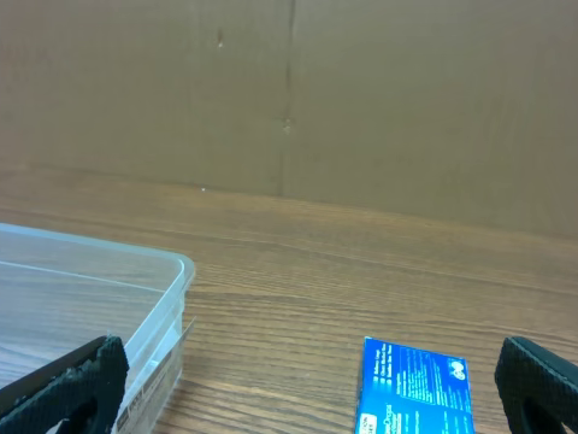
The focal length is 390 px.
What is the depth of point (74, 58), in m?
0.583
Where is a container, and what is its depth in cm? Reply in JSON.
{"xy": [33, 289], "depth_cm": 31.9}
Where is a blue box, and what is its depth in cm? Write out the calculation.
Position in the image: (414, 380)
Edges: (360, 385), (469, 385)
Size in the image = 469 - 360 = 109 px
Real size ~ 8.2 cm
Distance = focal length * real size / size in the image = 390 * 8.2 / 109 = 29.3 cm
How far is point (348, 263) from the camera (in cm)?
48.0
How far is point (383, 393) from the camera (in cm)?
27.4
